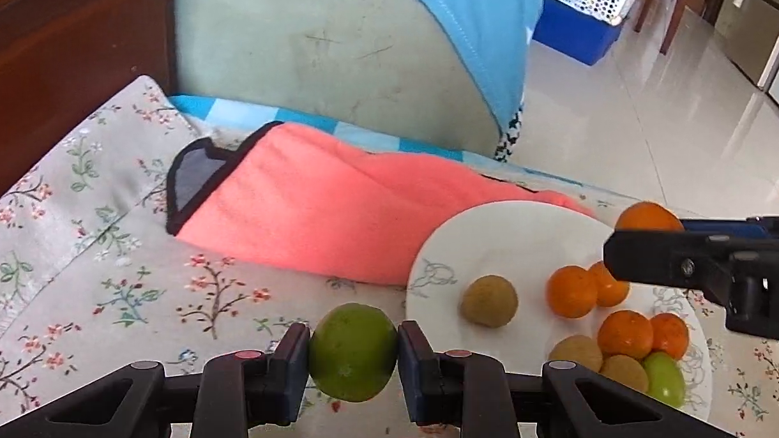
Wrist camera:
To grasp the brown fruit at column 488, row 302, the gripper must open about 0.031 meters.
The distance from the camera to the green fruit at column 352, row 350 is 0.133 meters.
